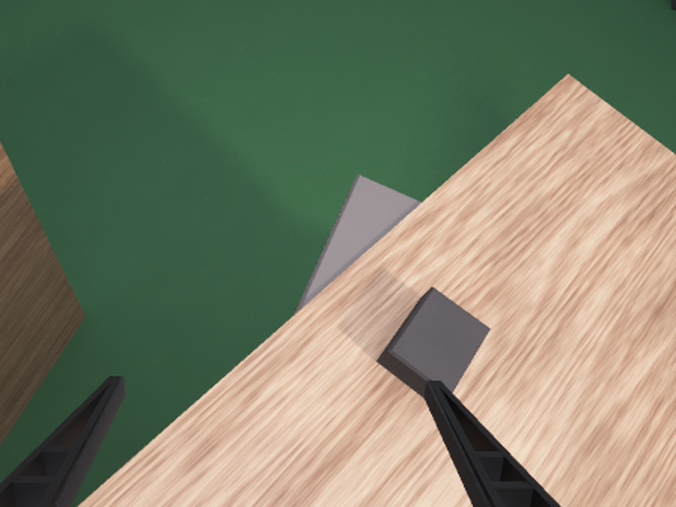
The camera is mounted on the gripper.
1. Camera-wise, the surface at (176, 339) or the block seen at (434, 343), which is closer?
Of the surface at (176, 339) and the block seen at (434, 343), nearest the camera position is the block seen at (434, 343).
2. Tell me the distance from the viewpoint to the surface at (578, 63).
Looking through the camera, the surface at (578, 63) is about 1605 mm away.
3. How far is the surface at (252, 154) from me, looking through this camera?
The surface at (252, 154) appears at a camera distance of 1202 mm.
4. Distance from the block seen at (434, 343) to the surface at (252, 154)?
The segment joining the surface at (252, 154) and the block seen at (434, 343) has a length of 986 mm.
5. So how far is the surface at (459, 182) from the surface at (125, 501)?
The segment joining the surface at (459, 182) and the surface at (125, 501) has a length of 270 mm.
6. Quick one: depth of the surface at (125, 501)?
The surface at (125, 501) sits 236 mm from the camera.
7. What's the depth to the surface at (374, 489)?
The camera is separated from the surface at (374, 489) by 266 mm.
